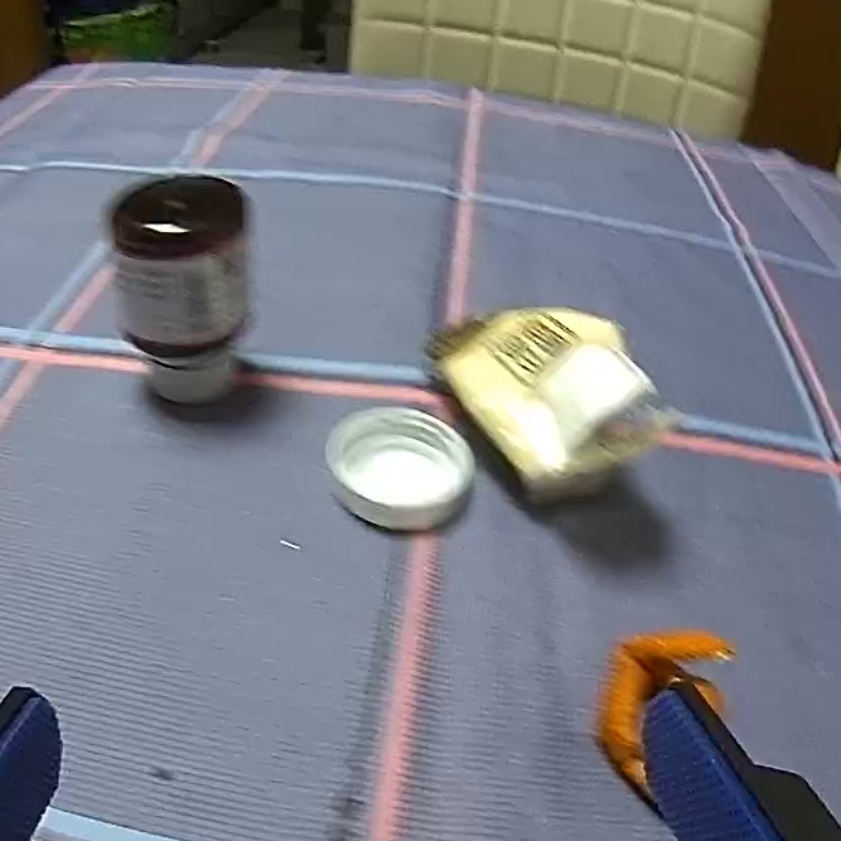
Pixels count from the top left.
Given a maximum jaw aperture of 0.096 meters, is the lid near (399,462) too wide to be grasped between the jaws?

No

The lid is the destination. Which way should the brown bottle be pushed: left or right?

Right

Given a 0.019 meters finger opening, is the brown bottle too wide?

Yes

To put the brown bottle at the lid, which way in the frame must it move? Answer with up or down.

Down

